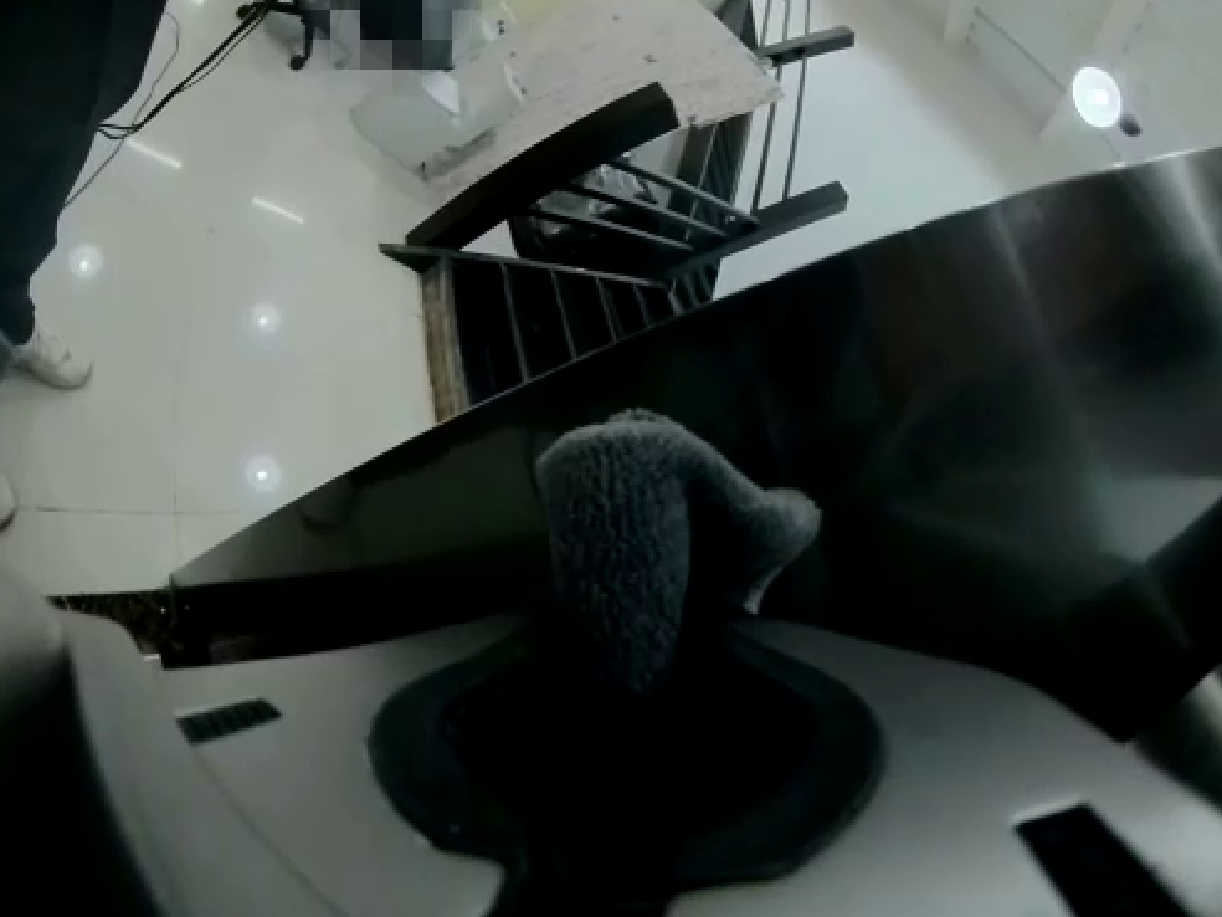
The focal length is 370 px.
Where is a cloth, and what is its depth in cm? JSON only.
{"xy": [632, 523], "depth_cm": 8.1}
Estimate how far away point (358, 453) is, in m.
1.030
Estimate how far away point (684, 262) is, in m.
2.210
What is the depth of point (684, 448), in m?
0.087
